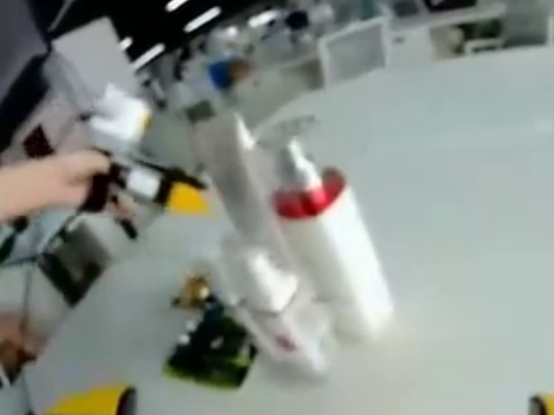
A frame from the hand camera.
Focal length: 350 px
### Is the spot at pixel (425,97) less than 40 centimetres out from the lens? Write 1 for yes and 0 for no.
0

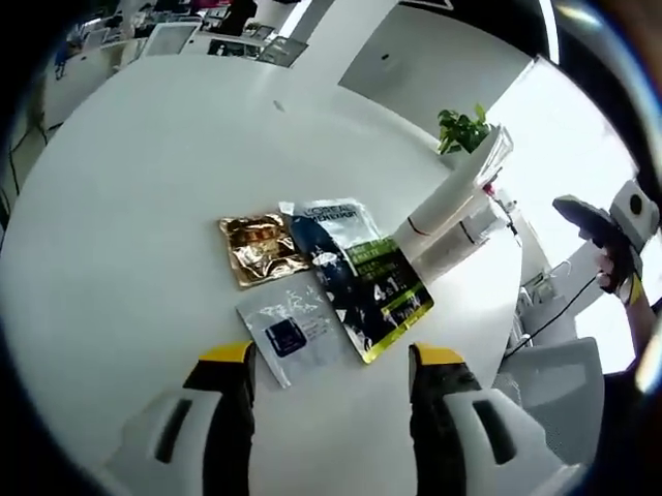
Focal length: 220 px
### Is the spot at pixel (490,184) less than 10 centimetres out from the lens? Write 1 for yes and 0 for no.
0

